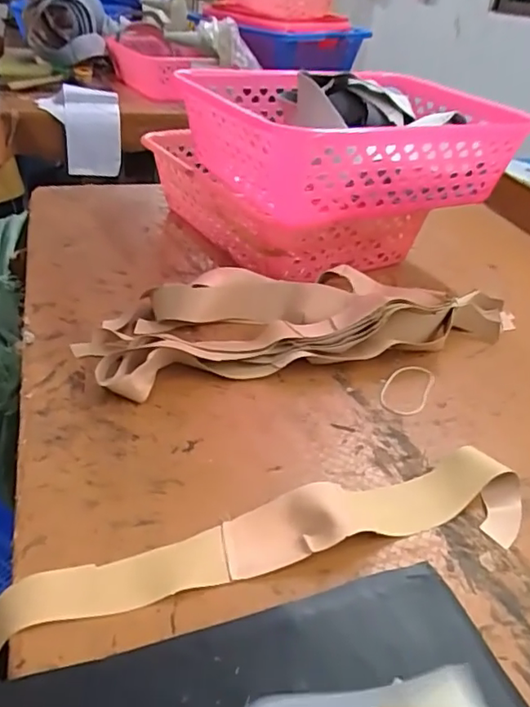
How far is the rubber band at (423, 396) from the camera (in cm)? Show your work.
Edge pixels: (380, 391), (430, 391)
True size ~ 5.5 cm
Size in pixels = 430 - 380 = 50 px
Focal length ~ 560 px
Depth = focal length * true size / size in pixels = 560 * 5.5 / 50 = 61.6 cm
